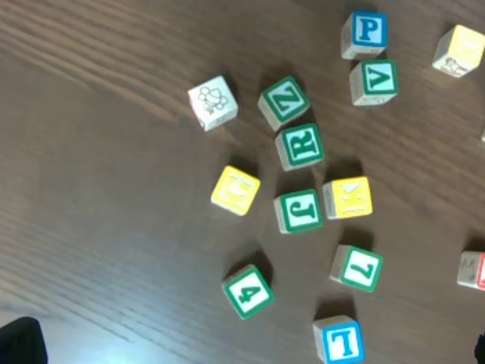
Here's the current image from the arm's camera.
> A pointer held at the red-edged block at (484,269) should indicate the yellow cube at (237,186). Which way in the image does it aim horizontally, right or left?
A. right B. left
B
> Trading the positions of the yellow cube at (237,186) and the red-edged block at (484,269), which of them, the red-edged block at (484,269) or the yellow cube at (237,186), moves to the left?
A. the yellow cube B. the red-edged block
B
